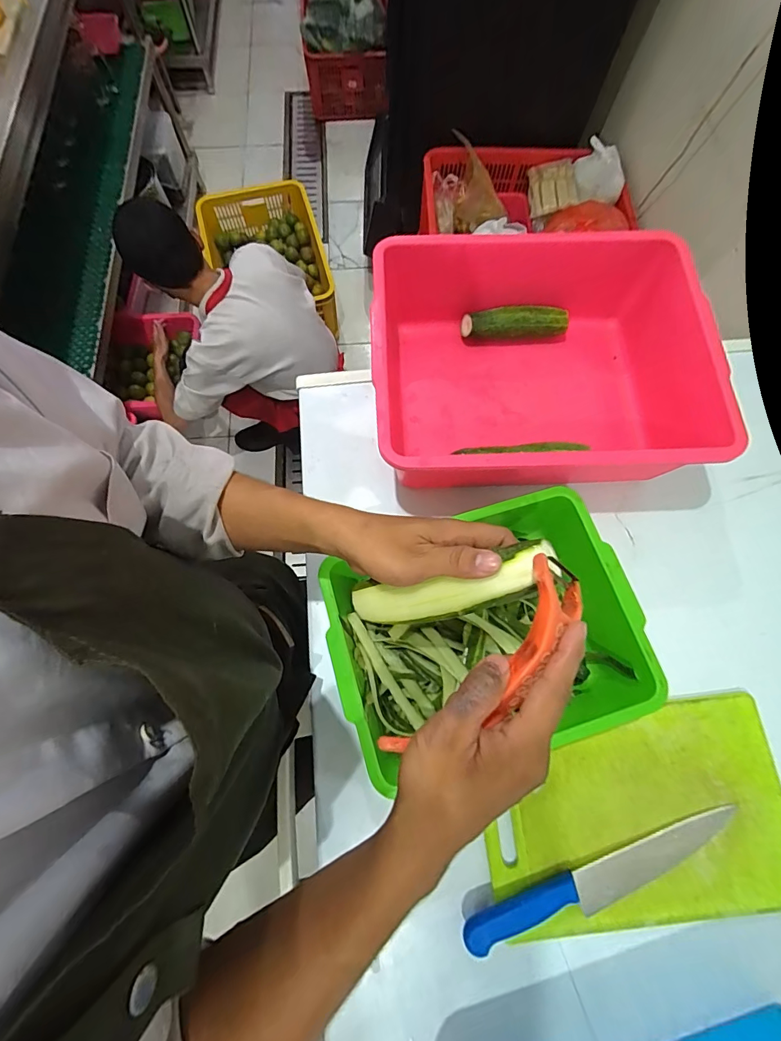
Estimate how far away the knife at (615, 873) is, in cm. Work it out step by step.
Edge pixels: (463, 939), (725, 828)
Actual size parallel to the image plane ≈ 29.0 cm
Size in pixels = √((725 - 463)² + (939 - 828)²) = 285 px
Focal length ≈ 420 px
Distance from the camera = focal length · actual size / size in pixels = 420 · 29.0 / 285 = 42.7 cm
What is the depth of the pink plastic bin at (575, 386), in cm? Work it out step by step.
Edge pixels: (371, 360), (728, 360)
Actual size parallel to the image plane ≈ 45.9 cm
Size in pixels = 728 - 371 = 357 px
Distance from the camera = focal length · actual size / size in pixels = 420 · 45.9 / 357 = 54.0 cm
